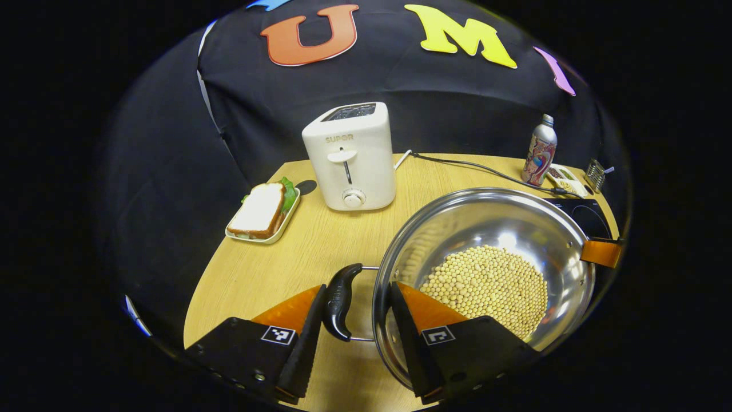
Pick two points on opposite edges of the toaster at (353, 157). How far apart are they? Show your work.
Real size ≈ 11.4 cm
Opposite edges: (311, 163), (392, 153)
Size in pixels = √((392 - 311)² + (163 - 153)²) = 82 px
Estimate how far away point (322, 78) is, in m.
0.378
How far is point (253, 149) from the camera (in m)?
0.527
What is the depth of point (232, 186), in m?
0.539
